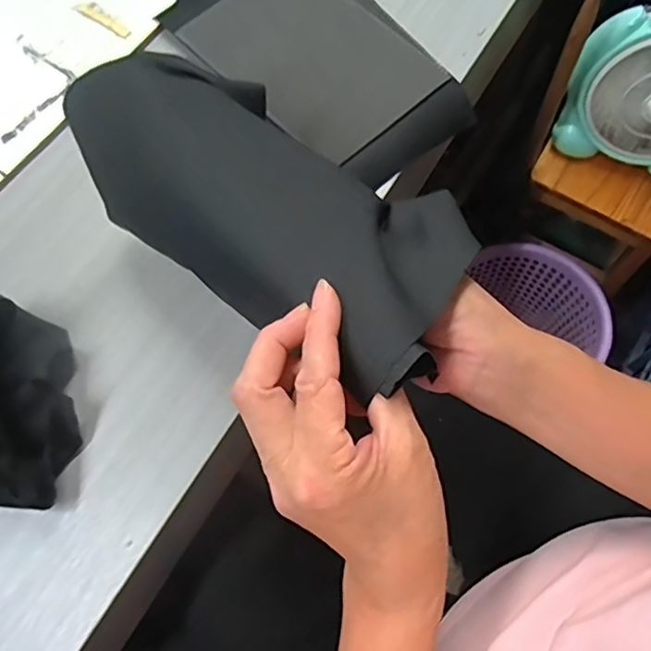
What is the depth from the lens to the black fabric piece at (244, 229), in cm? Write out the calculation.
Opposite edges: (65, 95), (434, 366)
True size parallel to the image plane: about 26.8 cm
Size in the image = sqrt((434 - 65)^2 + (366 - 95)^2) = 458 px
Focal length: about 590 px
Distance from the camera = focal length * true size / size in the image = 590 * 26.8 / 458 = 34.5 cm
